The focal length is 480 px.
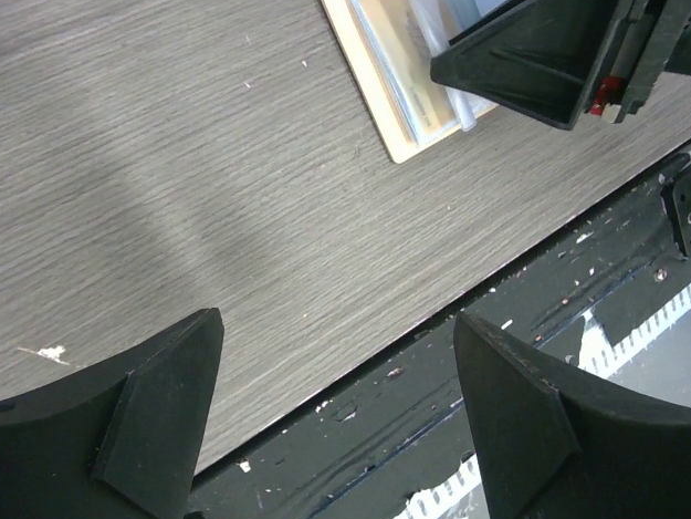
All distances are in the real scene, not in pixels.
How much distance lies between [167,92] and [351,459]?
23.8 cm

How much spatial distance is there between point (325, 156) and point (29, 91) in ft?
0.476

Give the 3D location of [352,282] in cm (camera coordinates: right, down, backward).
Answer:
(0.4, 1.4, -28.8)

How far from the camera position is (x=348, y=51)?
266 millimetres

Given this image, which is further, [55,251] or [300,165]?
[300,165]

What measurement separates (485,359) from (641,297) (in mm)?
339

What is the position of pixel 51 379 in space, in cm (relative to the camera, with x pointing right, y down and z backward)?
(-14.4, 5.8, -23.1)

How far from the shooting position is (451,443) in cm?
32.7

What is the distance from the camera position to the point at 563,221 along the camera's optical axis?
34.8 cm

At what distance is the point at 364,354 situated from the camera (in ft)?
0.974

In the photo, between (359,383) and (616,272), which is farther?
(616,272)

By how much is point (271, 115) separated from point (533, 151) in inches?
7.26

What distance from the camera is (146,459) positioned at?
9.3 cm

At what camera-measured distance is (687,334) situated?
41.8 centimetres

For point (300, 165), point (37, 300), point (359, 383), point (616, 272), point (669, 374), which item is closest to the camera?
point (37, 300)

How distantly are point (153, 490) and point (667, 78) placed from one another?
44.5 centimetres

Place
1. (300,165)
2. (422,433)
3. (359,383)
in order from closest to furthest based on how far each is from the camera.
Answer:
(300,165), (359,383), (422,433)

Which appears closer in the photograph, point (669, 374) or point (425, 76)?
point (425, 76)

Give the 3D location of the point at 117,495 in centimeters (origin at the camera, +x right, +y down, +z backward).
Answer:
(-3.9, 4.1, -8.2)

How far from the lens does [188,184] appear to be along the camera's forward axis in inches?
9.65

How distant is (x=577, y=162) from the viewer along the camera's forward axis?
0.347 meters

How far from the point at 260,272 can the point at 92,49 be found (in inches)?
5.30

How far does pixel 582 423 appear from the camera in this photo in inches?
2.78
